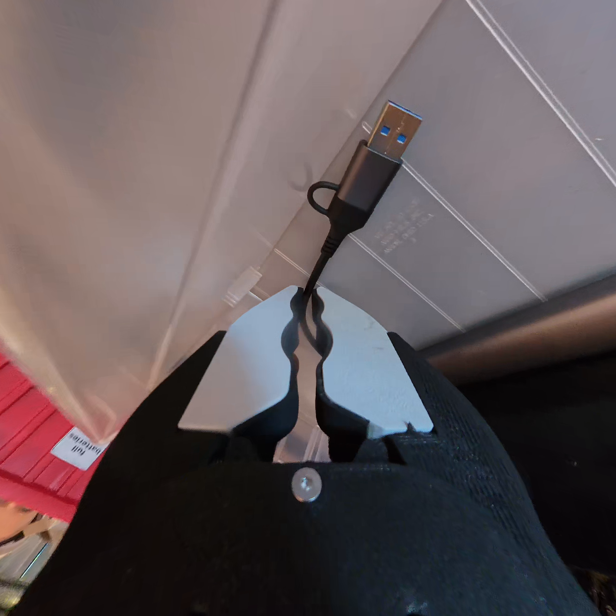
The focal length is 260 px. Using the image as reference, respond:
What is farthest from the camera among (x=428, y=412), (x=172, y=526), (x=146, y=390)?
(x=146, y=390)

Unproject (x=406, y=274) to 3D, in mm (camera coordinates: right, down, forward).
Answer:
(45, -16, 119)

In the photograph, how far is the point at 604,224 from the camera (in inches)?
3.25

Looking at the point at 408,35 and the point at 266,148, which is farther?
the point at 266,148

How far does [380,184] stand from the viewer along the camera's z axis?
90 mm

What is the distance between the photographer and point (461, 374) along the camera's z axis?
0.460 feet

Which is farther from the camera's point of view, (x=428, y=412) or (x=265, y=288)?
(x=265, y=288)

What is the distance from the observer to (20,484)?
237mm

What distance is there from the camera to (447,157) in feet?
0.278

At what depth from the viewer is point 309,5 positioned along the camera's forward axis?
7.2 cm

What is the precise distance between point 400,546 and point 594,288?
119mm

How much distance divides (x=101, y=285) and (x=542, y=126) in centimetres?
28.3

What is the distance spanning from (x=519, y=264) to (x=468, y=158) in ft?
0.153

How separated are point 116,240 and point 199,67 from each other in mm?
129

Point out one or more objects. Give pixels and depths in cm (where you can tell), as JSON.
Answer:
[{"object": "clear plastic bin", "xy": [466, 200]}, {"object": "black USB cable", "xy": [321, 263]}, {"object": "white label", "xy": [77, 449], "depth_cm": 27.3}]

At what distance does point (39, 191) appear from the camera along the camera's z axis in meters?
0.166

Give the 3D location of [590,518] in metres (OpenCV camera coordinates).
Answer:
(0.095, 0.071, 0.087)

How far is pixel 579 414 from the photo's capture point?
0.102 metres
